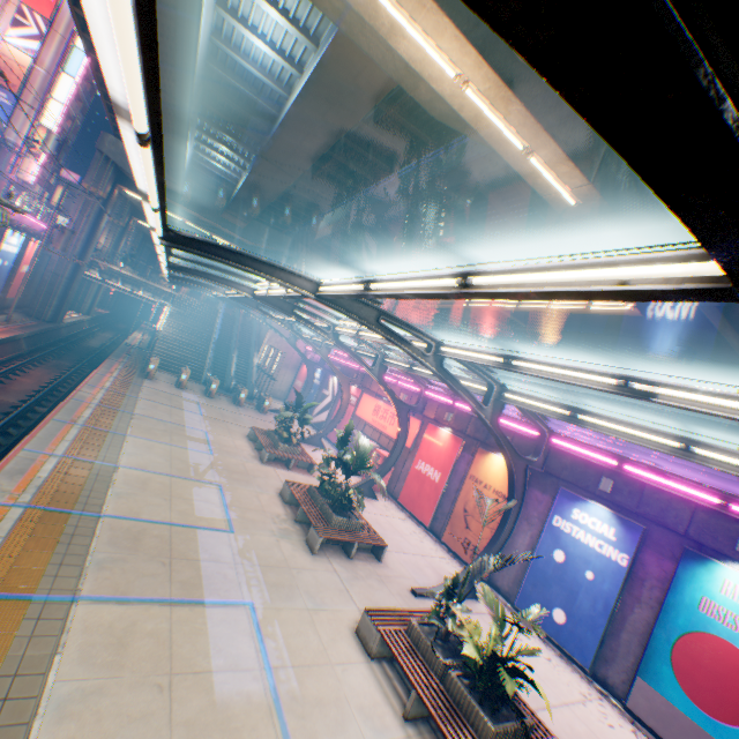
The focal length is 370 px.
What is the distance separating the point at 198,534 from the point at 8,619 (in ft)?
13.8

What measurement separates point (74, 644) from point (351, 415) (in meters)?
20.5

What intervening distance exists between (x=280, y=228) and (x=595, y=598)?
3447 centimetres

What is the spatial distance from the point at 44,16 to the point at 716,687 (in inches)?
2823

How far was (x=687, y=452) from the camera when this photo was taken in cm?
718

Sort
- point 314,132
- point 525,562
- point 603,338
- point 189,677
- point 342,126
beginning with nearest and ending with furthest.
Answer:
point 189,677
point 525,562
point 342,126
point 314,132
point 603,338

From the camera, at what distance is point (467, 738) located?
20.2ft

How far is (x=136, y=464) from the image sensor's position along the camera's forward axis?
1209 centimetres

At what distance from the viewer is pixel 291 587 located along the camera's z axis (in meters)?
9.13

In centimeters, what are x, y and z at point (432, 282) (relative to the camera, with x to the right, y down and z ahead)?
(77, -107, 452)

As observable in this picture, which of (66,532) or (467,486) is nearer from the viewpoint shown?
(66,532)

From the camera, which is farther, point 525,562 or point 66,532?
point 525,562

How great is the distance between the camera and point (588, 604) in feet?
35.7

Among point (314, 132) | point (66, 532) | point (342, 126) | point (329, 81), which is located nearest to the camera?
point (66, 532)

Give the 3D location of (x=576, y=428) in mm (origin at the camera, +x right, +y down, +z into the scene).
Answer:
(7336, 2105, 13078)

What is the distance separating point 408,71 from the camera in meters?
9.30

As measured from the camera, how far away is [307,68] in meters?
13.4

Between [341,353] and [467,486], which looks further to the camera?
[341,353]

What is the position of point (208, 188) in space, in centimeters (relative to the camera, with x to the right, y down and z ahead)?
(-1370, -1537, 3144)

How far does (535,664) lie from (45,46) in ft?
226

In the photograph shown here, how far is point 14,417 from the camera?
46.5ft

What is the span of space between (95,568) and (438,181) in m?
19.9

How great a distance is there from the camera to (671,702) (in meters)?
8.86
